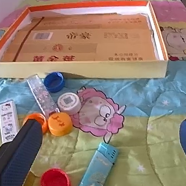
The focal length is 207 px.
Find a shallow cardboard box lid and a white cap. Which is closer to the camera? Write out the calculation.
Shallow cardboard box lid: pixel (78, 71), depth ≈ 30.0 cm
White cap: pixel (68, 102), depth ≈ 25.9 cm
Depths: 25.9 < 30.0
Closer: white cap
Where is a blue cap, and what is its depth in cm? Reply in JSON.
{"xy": [54, 81], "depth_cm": 30.3}
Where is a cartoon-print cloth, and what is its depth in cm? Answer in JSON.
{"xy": [181, 99], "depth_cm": 27.1}
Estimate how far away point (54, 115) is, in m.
0.242
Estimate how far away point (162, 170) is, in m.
0.193
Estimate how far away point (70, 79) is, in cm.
30.8
